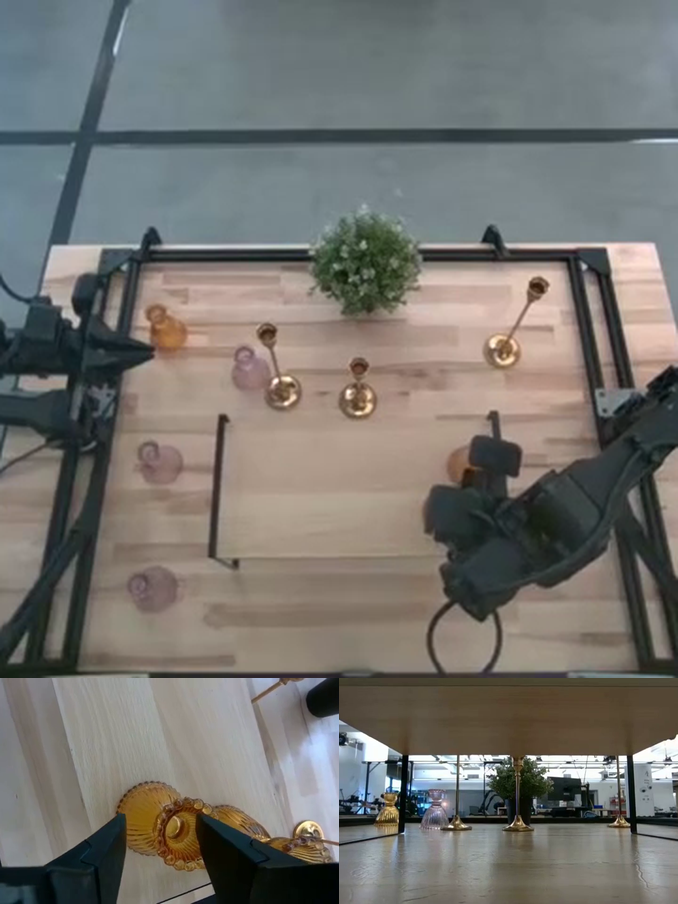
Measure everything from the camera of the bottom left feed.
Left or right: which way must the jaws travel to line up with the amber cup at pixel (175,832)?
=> The answer is right.
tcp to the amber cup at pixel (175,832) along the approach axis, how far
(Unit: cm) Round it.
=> 3 centimeters along the approach axis.
